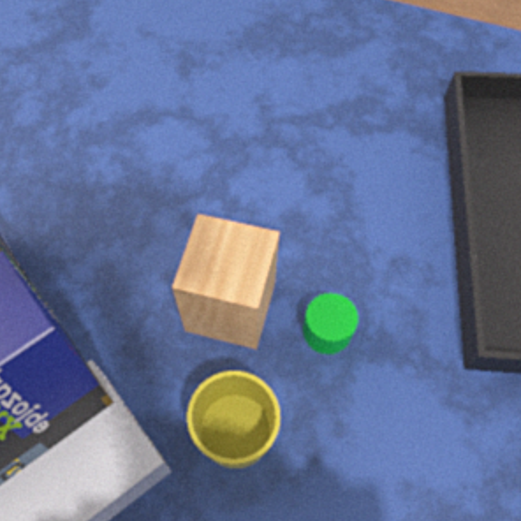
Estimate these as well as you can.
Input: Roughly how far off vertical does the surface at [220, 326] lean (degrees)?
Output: 0
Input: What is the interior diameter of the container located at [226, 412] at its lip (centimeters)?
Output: 3
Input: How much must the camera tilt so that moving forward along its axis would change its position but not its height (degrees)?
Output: 62
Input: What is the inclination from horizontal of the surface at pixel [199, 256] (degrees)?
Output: 0
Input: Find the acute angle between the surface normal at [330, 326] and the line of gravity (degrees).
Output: 0
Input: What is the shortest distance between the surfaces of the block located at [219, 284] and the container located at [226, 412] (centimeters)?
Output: 2
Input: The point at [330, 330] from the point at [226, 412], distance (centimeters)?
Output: 5
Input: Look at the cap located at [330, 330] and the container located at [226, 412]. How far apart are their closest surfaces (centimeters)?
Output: 3
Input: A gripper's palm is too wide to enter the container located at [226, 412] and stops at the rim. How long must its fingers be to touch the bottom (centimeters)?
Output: 2
